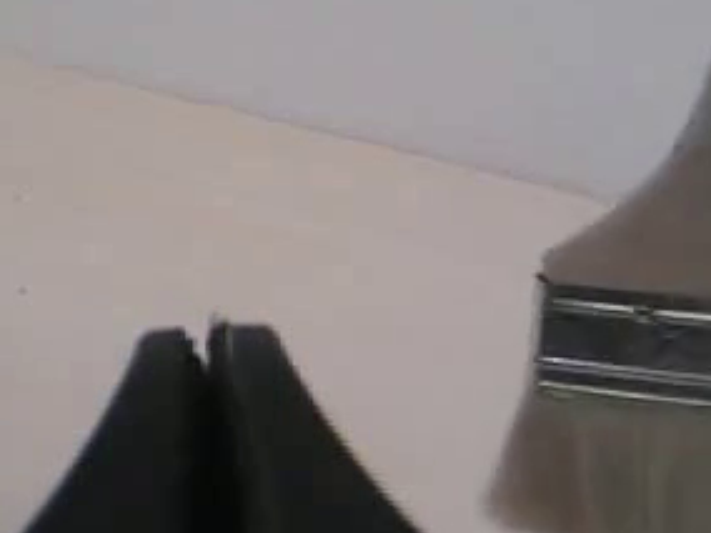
<question>Check: pixel column 56, row 196 nearer than 100 centimetres to camera? True or false?</question>
<answer>True</answer>
<question>Compare pixel column 444, row 321 with pixel column 697, row 36: which one is closer to the camera?</question>
<answer>Pixel column 444, row 321</answer>
<question>In this picture, how far from the camera is pixel column 364, row 81? No need to be exact. Write numbers in words.</question>
<answer>Sixty-nine centimetres</answer>
